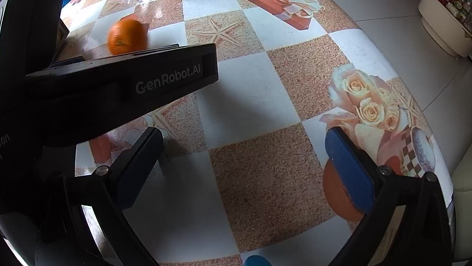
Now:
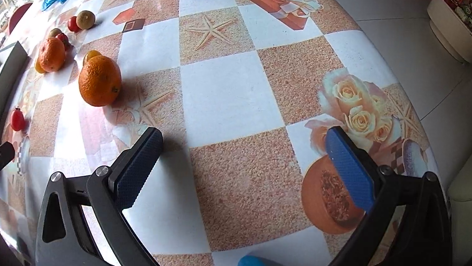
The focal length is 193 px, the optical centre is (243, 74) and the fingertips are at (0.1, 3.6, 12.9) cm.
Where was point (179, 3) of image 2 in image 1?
[183, 7]
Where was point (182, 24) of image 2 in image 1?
[188, 28]
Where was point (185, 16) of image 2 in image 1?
[191, 20]
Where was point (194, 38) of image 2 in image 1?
[203, 41]
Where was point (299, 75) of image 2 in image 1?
[309, 73]
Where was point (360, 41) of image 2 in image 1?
[361, 38]
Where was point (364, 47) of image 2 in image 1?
[366, 44]
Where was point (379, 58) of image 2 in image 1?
[380, 54]
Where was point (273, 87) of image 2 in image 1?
[286, 85]
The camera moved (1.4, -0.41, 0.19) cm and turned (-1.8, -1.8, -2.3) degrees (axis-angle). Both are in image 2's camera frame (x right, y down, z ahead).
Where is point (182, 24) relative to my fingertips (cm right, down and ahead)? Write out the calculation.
Match in image 1: (188, 28)
Lens distortion: too large to triangulate
Depth by eye ≈ 17.8 cm
Right of the camera ≈ -6.0 cm
Down from the camera ≈ -4.8 cm
Offset = (right, down, depth) - fingertips = (-6.0, -4.8, 17.8) - (0.1, 3.6, 12.9) = (-6.1, -8.4, 4.9) cm
If I closed now, would that point be between the fingertips? no
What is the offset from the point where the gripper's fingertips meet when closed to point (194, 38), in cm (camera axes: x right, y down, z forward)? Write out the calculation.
Match in image 1: (203, 41)
Lens distortion: small
Corrected for the turn = (203, 41) rotated by (1.8, 1.8, 2.3) degrees = (211, 33)
Disparity in x = 211 - 194 = 17 px
Pixels from centre = 211 - 243 = -32 px
Depth = (focal length · move right - pixels from centre · move ahead) / disparity = (193 · 1.4 - (-32) · 0.19) / 17 = (270.2 - (-6.08)) / 17 = 276.28 / 17 = 16.3 cm
Right of the camera = (x - centre x) · depth / focal length = (194 - 243) · 16.3 / 193 = -4.1 cm
Down from the camera = (y - centre y) · depth / focal length = (38 - 74) · 16.3 / 193 = -3.0 cm
Offset = (right, down, depth) - fingertips = (-4.1, -3.0, 16.3) - (0.1, 3.6, 12.9) = (-4.2, -6.6, 3.4) cm
If I closed now, would that point be between the fingertips? no
